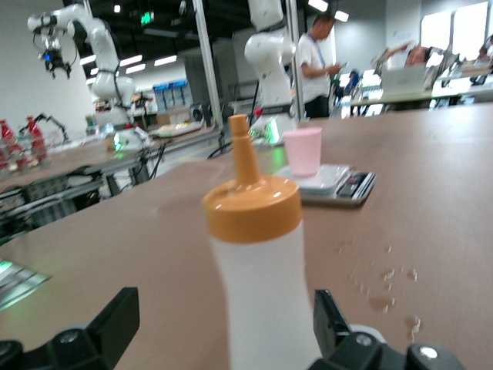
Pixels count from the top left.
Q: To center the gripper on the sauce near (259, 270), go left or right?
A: My answer: right.
